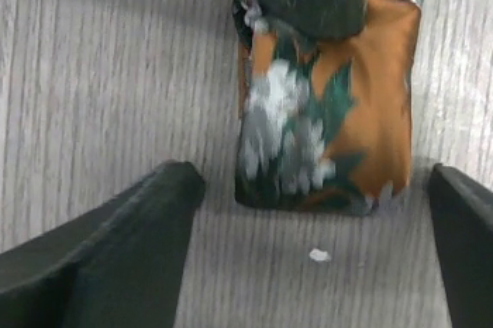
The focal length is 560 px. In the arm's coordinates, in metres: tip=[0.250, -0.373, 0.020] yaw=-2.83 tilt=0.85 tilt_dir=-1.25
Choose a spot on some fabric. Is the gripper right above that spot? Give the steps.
Fabric: at (324, 141)
Going straight down, the gripper lands at: (311, 177)
Offset right in the image ≈ 0.004 m
Offset up in the image ≈ 0.012 m
Image right, in the arm's axes = (cos(yaw), sin(yaw)) = (cos(-2.83), sin(-2.83)) = (-0.952, -0.307)
Image up, in the arm's axes = (-sin(yaw), cos(yaw)) = (0.307, -0.952)
Move = offset right × image right + offset up × image up = 0.004 × (-0.952, -0.307) + 0.012 × (0.307, -0.952) = (0.000, -0.013) m
Goal = tip + move = (0.250, -0.373) + (0.000, -0.013) = (0.250, -0.386) m
Length of the move = √(0.000² + (-0.013)²) = 0.013 m
Lined up (within 0.02 m)? 0.013 < 0.02, so yes
